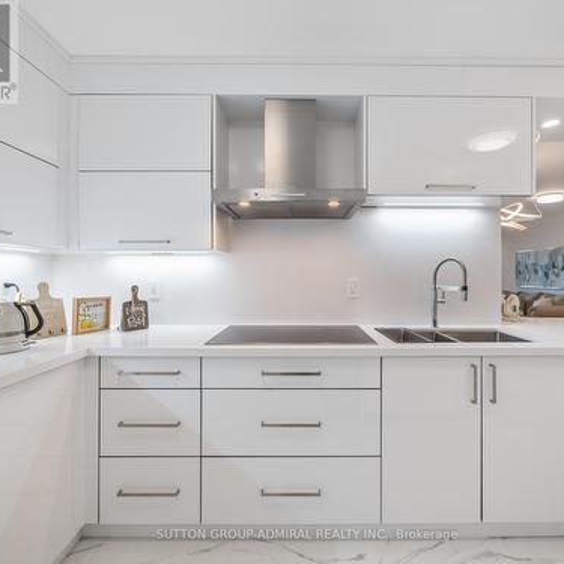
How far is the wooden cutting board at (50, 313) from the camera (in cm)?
180.2
